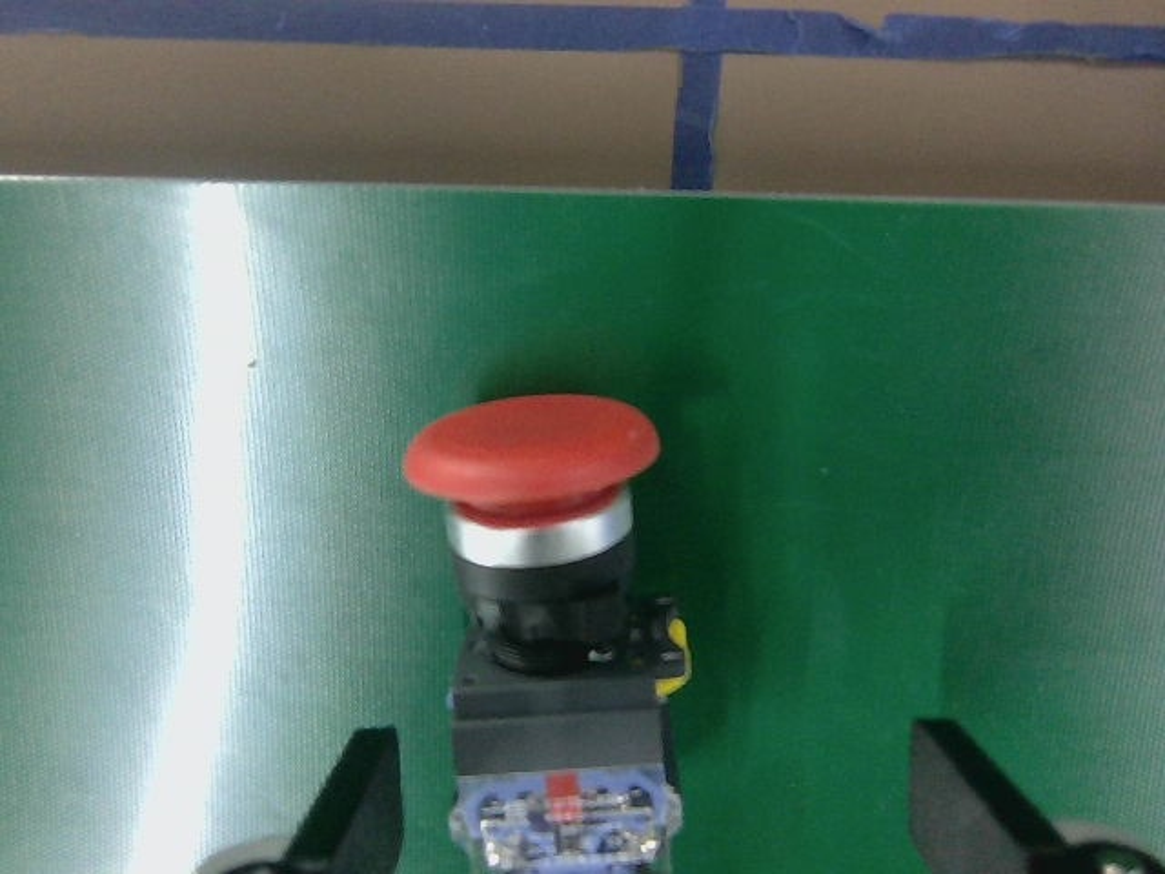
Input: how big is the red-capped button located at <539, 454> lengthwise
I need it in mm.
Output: 41 mm
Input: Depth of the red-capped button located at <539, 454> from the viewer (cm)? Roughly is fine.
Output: 13 cm
